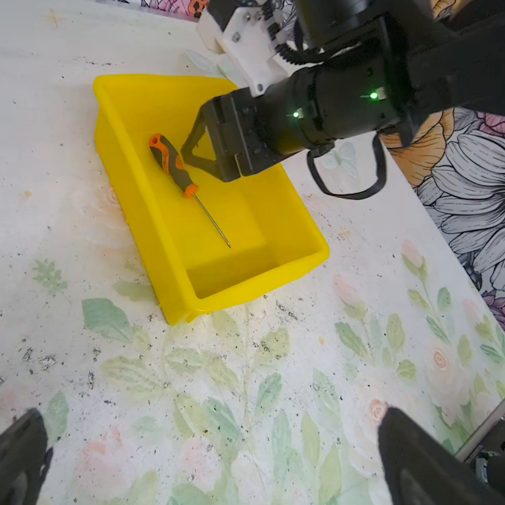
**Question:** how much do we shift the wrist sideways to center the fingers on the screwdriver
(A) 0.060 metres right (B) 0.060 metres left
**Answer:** B

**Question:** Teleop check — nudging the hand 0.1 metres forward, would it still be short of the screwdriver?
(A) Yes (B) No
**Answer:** A

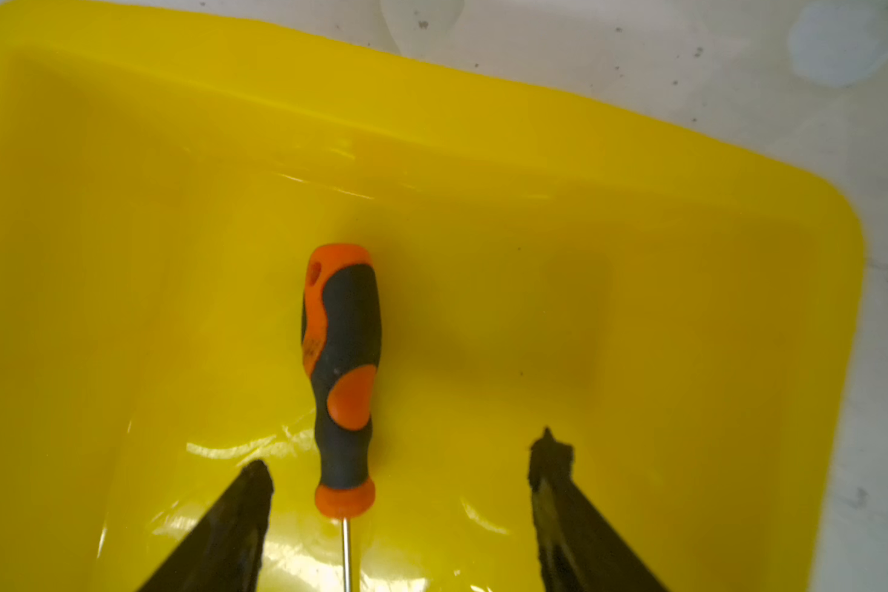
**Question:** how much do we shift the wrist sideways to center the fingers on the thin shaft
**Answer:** 0.018 metres left

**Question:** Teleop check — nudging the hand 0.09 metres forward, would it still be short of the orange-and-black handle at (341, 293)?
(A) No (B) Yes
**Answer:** A

